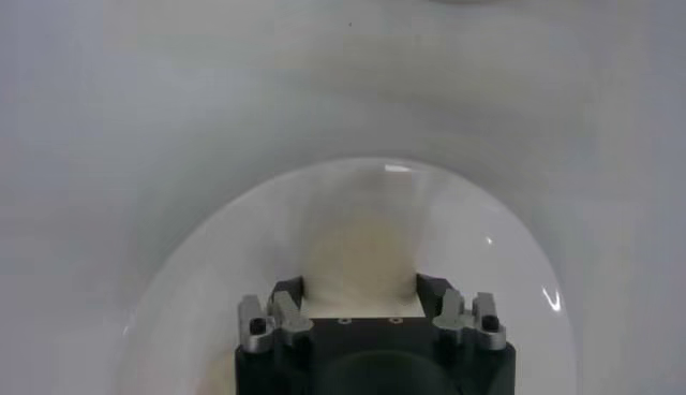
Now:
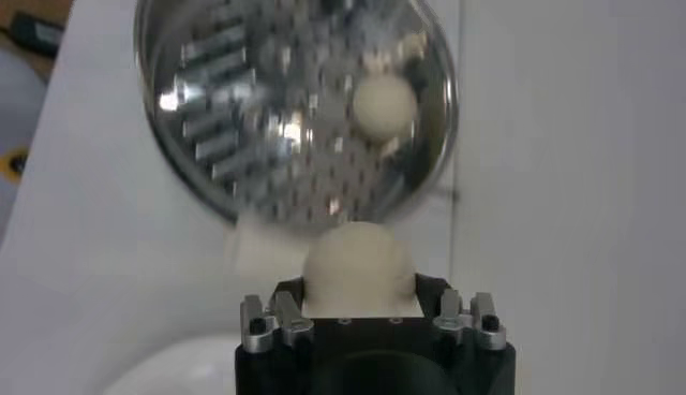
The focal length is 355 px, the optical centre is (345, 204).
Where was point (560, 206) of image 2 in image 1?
out of view
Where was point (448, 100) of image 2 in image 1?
out of view
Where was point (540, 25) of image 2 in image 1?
out of view
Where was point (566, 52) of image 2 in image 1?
out of view
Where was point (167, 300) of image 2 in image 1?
[271, 105]
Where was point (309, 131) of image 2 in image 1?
out of view
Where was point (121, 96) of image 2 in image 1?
out of view
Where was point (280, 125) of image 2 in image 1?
out of view
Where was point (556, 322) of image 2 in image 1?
out of view
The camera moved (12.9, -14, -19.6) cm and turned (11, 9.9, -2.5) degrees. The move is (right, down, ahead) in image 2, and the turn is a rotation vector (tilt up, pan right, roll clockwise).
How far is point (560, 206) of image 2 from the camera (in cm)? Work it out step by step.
Same point in image 1: out of view, so can't triangulate
Depth by eye ≈ 46.8 cm
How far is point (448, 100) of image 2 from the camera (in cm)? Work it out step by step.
Same point in image 1: out of view, so can't triangulate
Depth by eye ≈ 36.9 cm
